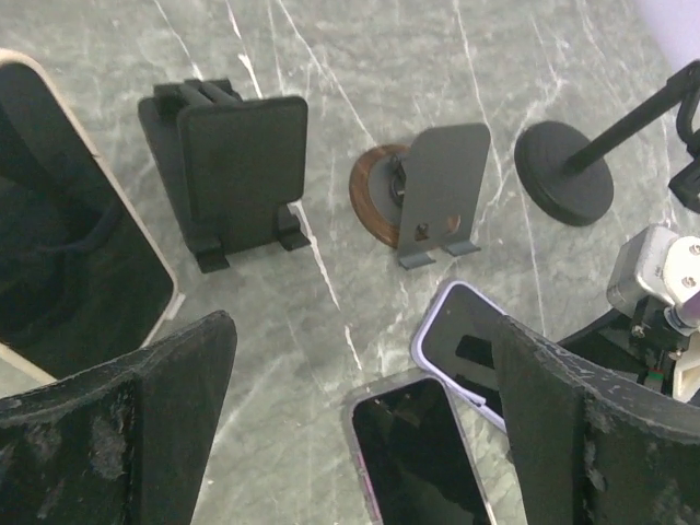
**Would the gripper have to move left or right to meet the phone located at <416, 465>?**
Right.

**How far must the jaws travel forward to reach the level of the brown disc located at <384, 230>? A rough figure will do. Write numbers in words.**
Six inches.

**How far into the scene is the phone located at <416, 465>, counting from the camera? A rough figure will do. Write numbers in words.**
Twelve inches.

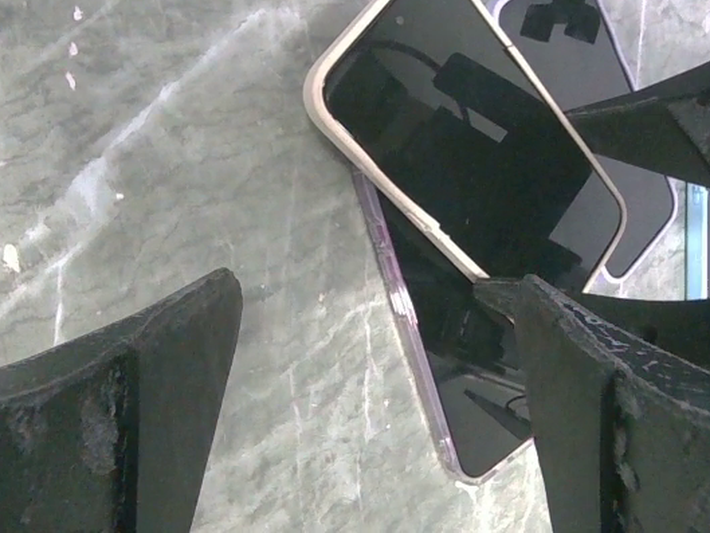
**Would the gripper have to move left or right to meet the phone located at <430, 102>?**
Right.

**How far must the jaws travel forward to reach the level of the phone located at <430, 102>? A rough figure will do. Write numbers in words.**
Three inches.

